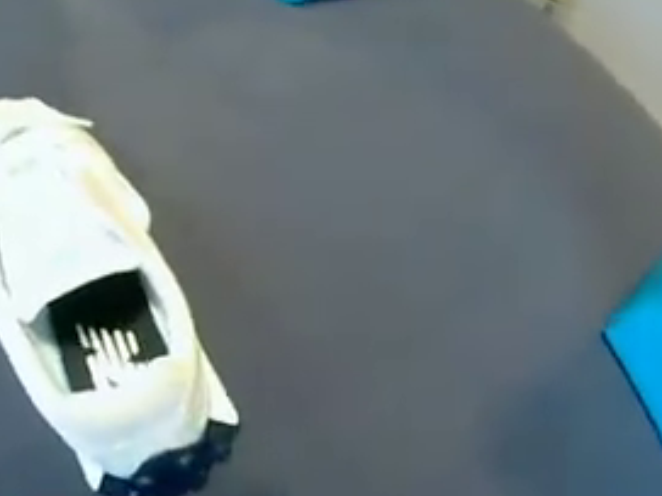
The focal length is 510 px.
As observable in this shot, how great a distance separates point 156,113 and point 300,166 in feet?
0.402

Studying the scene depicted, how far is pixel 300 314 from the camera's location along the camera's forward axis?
322 mm

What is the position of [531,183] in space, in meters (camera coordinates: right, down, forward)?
(0.175, -0.063, 0.423)

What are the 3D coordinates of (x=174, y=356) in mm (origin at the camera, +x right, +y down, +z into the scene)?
(-63, 43, 194)

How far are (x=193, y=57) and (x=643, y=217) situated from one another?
44.3 centimetres

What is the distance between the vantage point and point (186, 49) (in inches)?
16.84

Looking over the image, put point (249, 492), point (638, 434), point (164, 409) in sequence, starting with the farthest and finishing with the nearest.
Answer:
point (638, 434), point (249, 492), point (164, 409)

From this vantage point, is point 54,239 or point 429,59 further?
point 429,59

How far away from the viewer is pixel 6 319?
0.653 feet

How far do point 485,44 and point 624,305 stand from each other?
11.80 inches

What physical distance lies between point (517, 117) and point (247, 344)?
1.108 feet

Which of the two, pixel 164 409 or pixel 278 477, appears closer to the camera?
pixel 164 409

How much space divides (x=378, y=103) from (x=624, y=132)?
30.0cm

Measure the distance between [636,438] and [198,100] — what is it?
0.434 m

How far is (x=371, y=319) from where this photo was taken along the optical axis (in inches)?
12.97

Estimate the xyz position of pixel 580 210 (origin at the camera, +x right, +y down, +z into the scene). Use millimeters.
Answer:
(224, -45, 423)

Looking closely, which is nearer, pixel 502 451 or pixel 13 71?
pixel 502 451

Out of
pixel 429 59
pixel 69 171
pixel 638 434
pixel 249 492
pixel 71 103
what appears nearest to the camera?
pixel 69 171

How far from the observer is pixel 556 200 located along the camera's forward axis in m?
0.421

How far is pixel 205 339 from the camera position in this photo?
11.90 inches

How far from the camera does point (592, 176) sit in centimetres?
45.0

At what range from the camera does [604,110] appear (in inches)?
20.23

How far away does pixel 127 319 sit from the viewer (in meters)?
0.260
